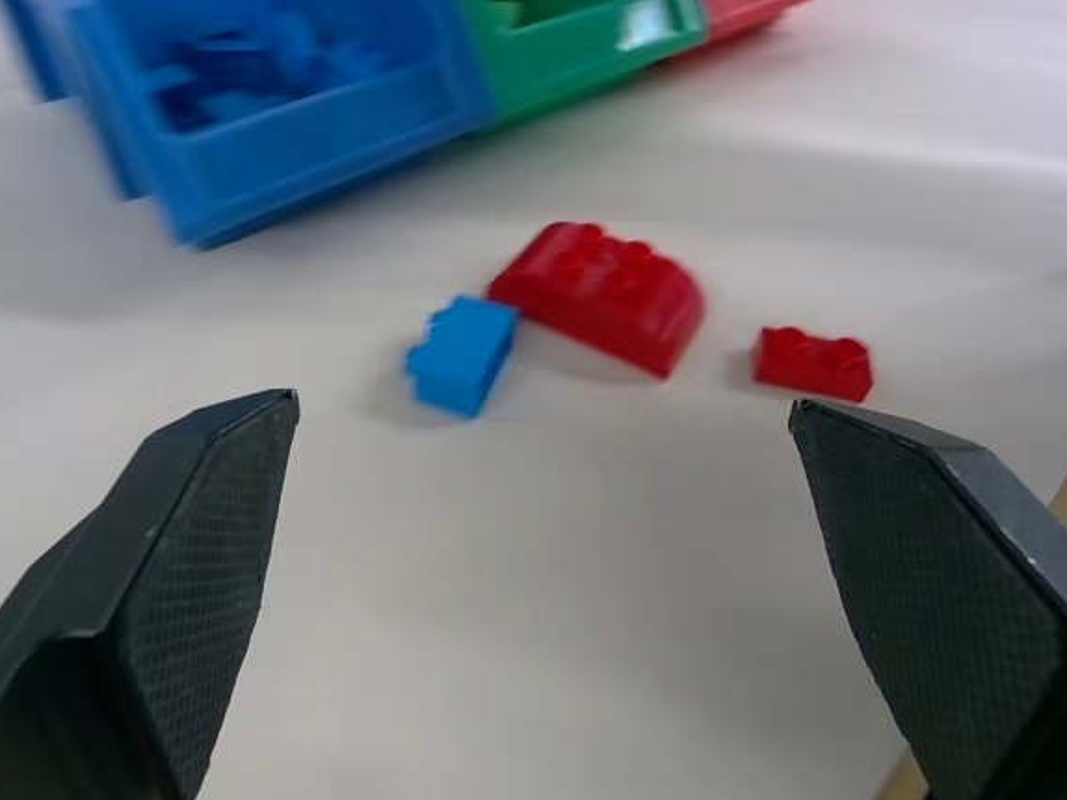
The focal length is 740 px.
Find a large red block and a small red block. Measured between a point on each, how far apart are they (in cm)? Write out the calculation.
Large red block: at (603, 294), depth ≈ 21.7 cm
Small red block: at (813, 361), depth ≈ 21.1 cm
Offset in the image plane ≈ 6.3 cm
Depth offset = 21.7 - 21.1 = 0.6 cm
Straight-line distance = √(offset in the image plane² + depth offset²) = √(6.3² + 0.6²) = 6.3 cm
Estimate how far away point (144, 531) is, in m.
0.06
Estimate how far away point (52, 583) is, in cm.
6.0
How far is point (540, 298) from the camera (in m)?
0.23
